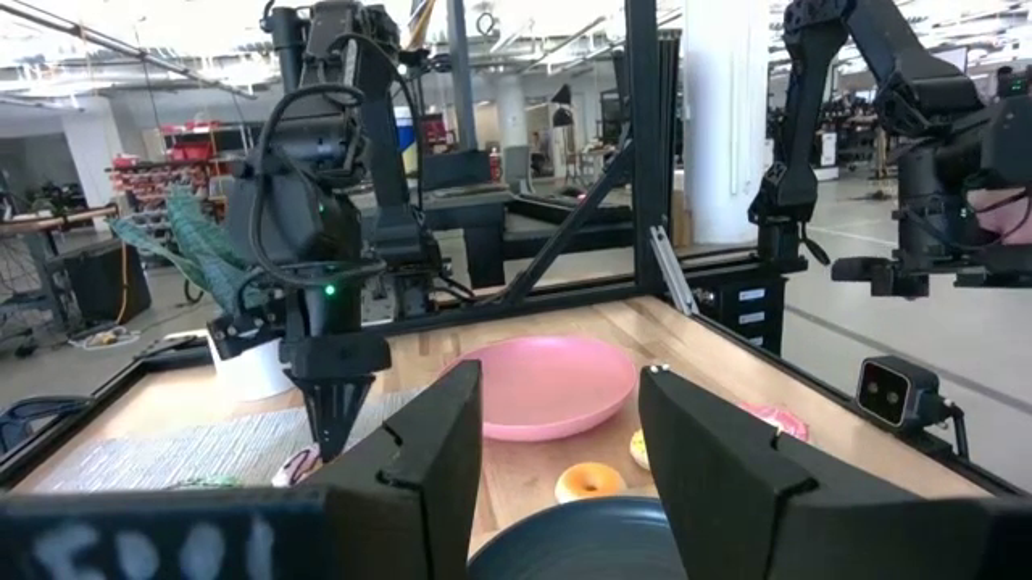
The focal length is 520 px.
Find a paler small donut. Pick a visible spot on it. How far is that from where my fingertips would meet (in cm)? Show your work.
Where the fingertips would meet: at (569, 386), depth: about 11.0 cm
Paler small donut: at (589, 480), depth: about 36.5 cm
Ahead = object depth - fingertip depth = 36.5 - 11.0 = 25.5 cm
Right of the fingertips: about 3.8 cm
Down from the fingertips: about 11.1 cm
Distance = sqrt(ahead^2 + right^2 + down^2) = sqrt(25.5^2 + 3.8^2 + 11.1^2) = 28.1 cm
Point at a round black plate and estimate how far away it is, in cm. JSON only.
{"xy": [592, 538], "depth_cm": 30.0}
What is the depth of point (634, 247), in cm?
76.7
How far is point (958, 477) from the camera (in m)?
0.356
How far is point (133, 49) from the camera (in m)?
3.536
